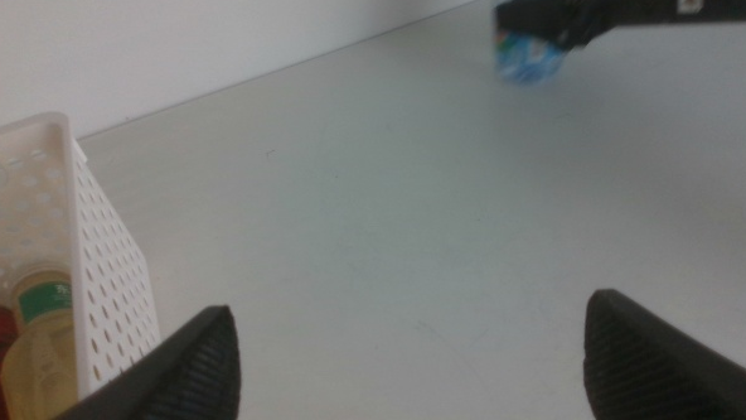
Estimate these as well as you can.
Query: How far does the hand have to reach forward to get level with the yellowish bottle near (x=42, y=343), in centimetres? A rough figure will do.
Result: Looks like 20 centimetres.
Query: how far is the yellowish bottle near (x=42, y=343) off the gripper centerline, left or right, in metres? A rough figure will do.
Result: It comes to 0.23 metres left.
